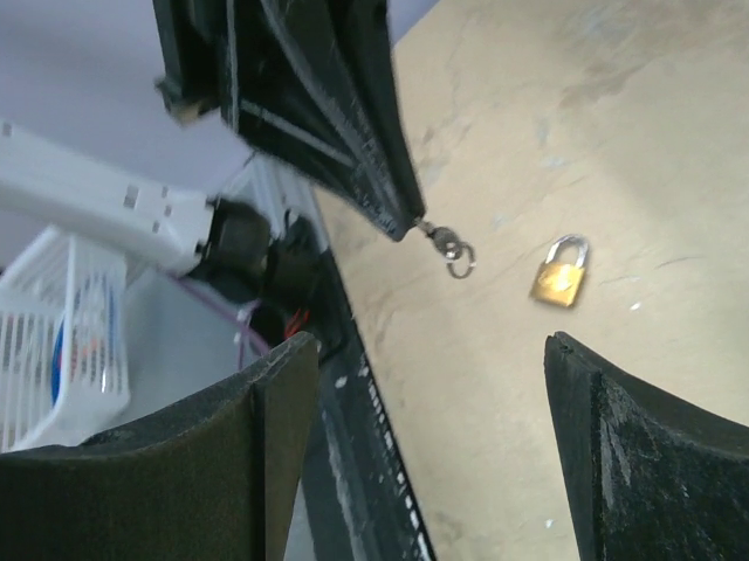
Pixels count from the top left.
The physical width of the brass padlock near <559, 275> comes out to 0.033 m.
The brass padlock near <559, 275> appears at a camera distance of 0.400 m.
